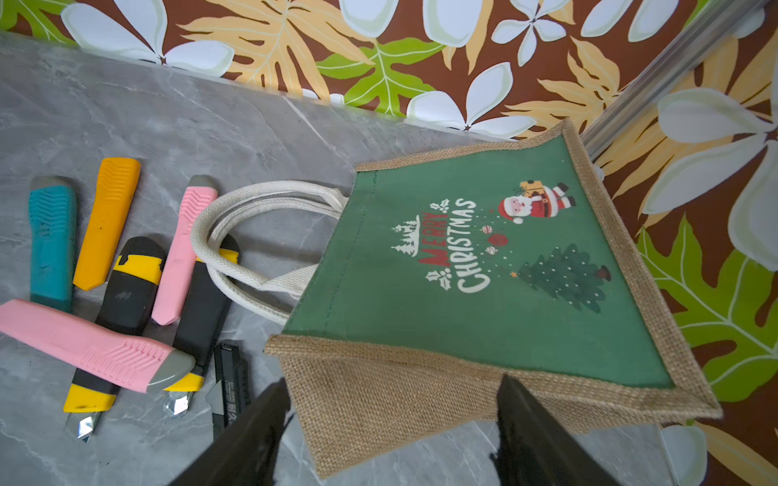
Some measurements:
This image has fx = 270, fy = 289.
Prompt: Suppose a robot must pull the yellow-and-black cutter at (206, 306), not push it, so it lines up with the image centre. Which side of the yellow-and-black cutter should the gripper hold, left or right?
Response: right

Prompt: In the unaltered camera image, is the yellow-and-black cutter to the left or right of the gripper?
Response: left

